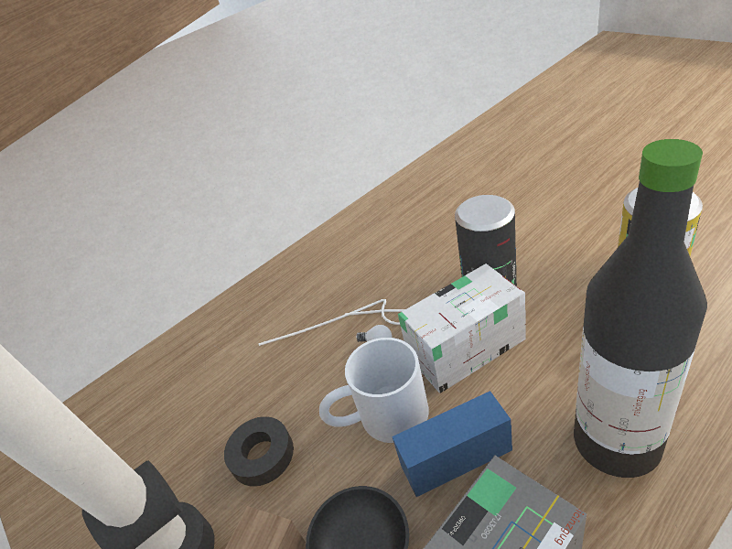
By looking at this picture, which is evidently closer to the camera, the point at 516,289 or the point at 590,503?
the point at 590,503

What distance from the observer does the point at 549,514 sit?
39.6 centimetres

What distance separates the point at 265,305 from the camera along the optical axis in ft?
2.426

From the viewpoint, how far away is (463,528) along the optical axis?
401 mm

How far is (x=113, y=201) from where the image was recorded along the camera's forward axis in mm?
2485

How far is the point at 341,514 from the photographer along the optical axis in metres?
0.488

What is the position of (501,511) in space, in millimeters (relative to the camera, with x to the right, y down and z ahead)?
(103, 180, 405)

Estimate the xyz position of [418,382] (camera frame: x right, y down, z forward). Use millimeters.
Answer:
(50, 104, 512)

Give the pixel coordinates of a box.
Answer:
(465, 326)

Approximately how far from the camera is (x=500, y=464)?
0.433 metres

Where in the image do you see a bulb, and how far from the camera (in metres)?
(374, 333), 0.623 metres

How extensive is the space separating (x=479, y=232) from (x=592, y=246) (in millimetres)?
207

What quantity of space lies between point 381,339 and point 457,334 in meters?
0.076

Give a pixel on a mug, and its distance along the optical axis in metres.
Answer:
(382, 376), 0.579 metres

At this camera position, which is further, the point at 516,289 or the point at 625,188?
the point at 625,188

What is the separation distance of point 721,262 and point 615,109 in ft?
1.366

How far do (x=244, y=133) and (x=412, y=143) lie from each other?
0.951 metres

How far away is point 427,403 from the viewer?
1.829 ft

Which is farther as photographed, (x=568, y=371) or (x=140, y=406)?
(x=140, y=406)

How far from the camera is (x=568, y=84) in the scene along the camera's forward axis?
1048 mm
